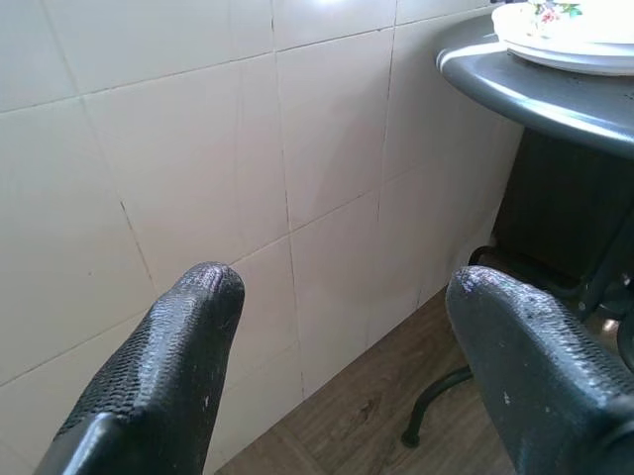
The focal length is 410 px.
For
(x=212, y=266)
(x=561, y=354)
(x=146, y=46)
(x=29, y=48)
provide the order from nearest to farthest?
(x=561, y=354) → (x=212, y=266) → (x=29, y=48) → (x=146, y=46)

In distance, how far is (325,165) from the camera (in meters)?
0.540

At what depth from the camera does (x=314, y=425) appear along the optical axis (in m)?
0.792

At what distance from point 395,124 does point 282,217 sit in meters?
0.228

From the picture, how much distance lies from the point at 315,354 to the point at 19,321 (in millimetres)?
511

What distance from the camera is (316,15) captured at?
1.371 feet

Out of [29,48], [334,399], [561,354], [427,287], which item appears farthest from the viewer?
[427,287]

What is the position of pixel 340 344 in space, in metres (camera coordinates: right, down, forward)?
(0.045, 0.218, 0.824)

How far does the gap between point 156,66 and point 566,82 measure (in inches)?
13.98

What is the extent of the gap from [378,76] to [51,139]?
38.6cm

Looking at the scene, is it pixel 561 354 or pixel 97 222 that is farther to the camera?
pixel 97 222

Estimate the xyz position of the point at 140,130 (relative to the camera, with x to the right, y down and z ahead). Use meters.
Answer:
(-0.156, -0.095, 0.351)

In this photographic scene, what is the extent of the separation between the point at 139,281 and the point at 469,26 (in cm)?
56.1

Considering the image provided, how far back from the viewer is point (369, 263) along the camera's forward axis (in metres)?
0.748

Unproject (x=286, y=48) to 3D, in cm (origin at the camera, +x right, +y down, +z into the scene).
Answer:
(-3.2, -19.6, 41.3)

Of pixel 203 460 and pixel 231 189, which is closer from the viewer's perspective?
pixel 203 460

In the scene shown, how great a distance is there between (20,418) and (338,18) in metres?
0.544

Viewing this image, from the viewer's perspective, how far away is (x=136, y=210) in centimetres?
38.7

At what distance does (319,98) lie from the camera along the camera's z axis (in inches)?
18.67

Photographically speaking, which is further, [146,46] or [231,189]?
[231,189]

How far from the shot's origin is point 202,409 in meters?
0.072

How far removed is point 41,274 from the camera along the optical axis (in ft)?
1.177

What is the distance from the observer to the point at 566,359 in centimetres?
6.4
